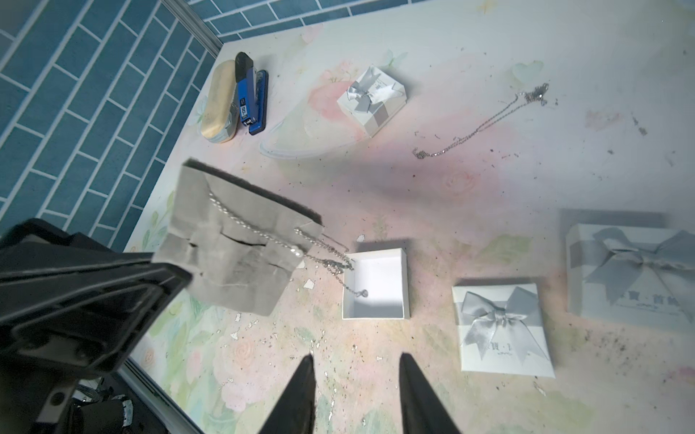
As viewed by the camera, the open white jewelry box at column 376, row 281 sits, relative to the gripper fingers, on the right.
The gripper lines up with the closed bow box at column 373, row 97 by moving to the right.
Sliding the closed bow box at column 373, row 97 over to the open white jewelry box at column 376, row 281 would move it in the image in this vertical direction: down.
